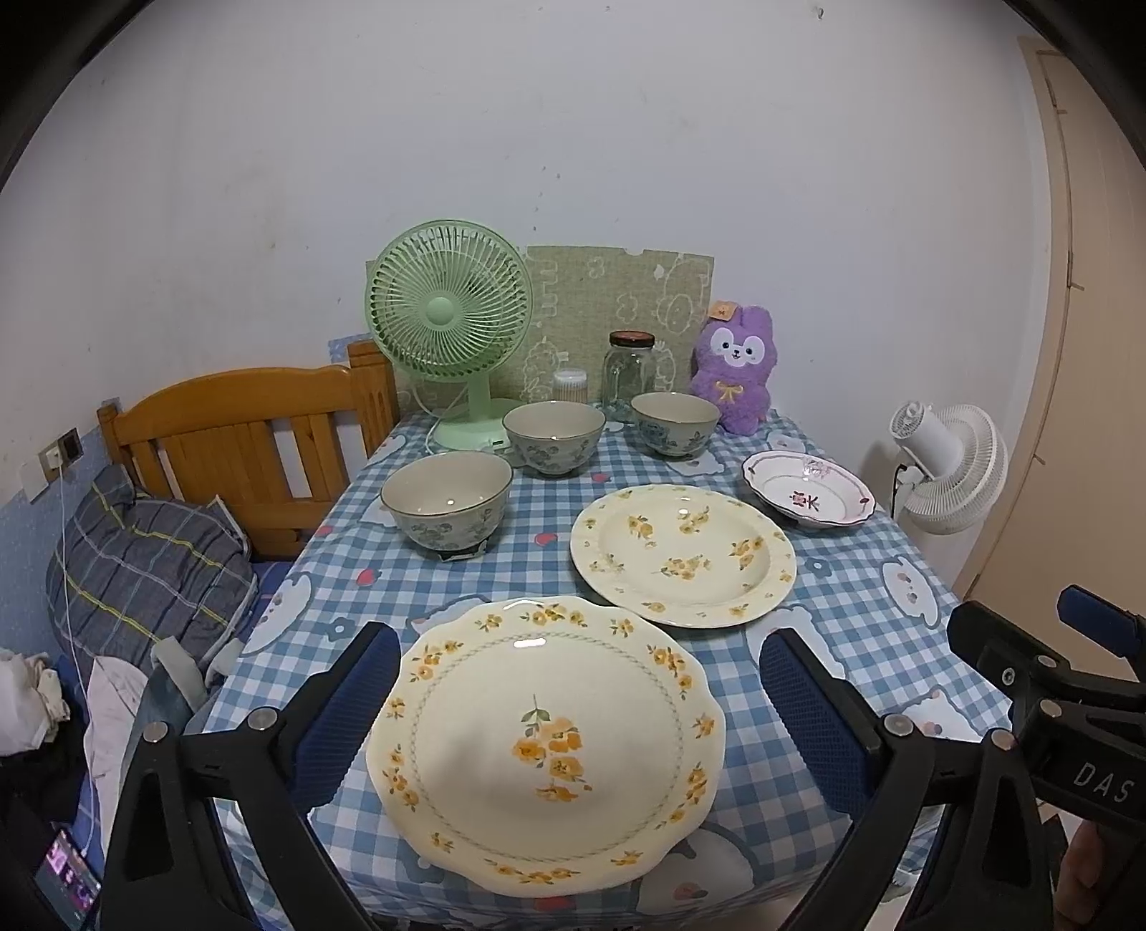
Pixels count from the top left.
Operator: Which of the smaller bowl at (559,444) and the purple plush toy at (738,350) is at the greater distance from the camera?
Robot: purple plush toy
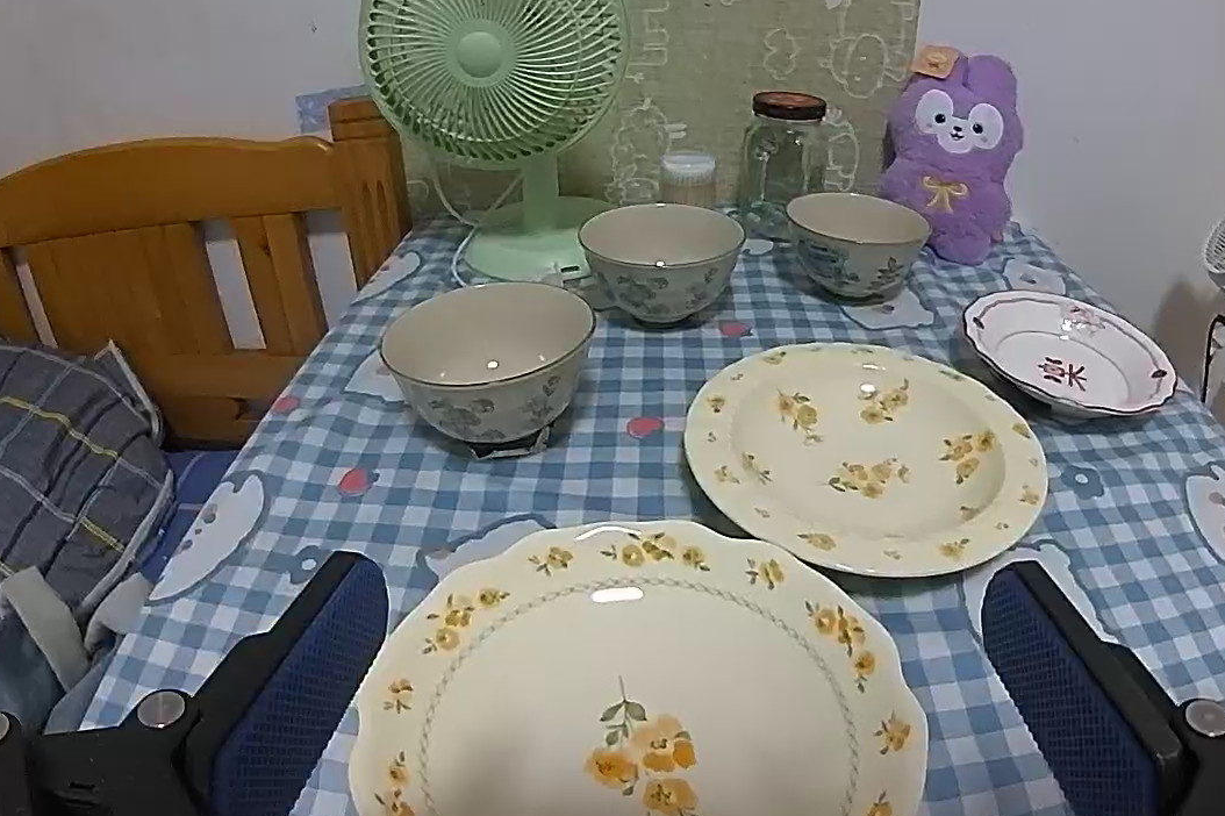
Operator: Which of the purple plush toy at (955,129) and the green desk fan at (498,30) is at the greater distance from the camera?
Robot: purple plush toy
